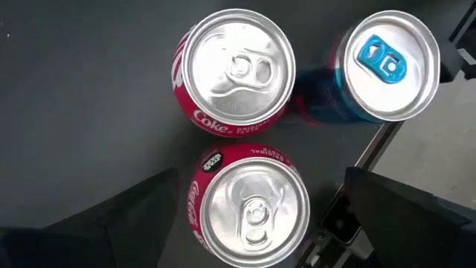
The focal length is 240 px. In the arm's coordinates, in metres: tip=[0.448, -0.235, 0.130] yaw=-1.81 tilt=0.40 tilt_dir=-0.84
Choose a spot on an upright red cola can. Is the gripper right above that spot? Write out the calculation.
Upright red cola can: at (249, 205)
Going straight down, the gripper lands at: (256, 175)
Offset right in the image ~ -0.004 m
Offset up in the image ~ -0.014 m
Image right, in the arm's axes = (cos(yaw), sin(yaw)) = (cos(-1.81), sin(-1.81)) = (-0.237, -0.972)
Image up, in the arm's axes = (-sin(yaw), cos(yaw)) = (0.972, -0.237)
Move = offset right * image right + offset up * image up = -0.004 * (-0.237, -0.972) + (-0.014) * (0.972, -0.237) = (-0.013, 0.007) m
Goal = tip + move = (0.448, -0.235) + (-0.013, 0.007) = (0.435, -0.228) m
Distance to move = sqrt((-0.013)**2 + 0.007**2) = 0.015 m
Lined up (within 0.02 m)? 0.015 < 0.02, so yes
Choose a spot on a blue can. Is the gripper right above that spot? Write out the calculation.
Blue can: at (387, 67)
Going straight down, the gripper lands at: (256, 175)
Offset right in the image ~ 0.060 m
Offset up in the image ~ 0.052 m
Image right, in the arm's axes = (cos(yaw), sin(yaw)) = (cos(-1.81), sin(-1.81)) = (-0.237, -0.972)
Image up, in the arm's axes = (-sin(yaw), cos(yaw)) = (0.972, -0.237)
Move = offset right * image right + offset up * image up = 0.060 * (-0.237, -0.972) + 0.052 * (0.972, -0.237) = (0.036, -0.071) m
Goal = tip + move = (0.448, -0.235) + (0.036, -0.071) = (0.484, -0.306) m
Distance to move = sqrt(0.036**2 + (-0.071)**2) = 0.080 m
Lined up (within 0.02 m)? 0.080 >= 0.02, so no
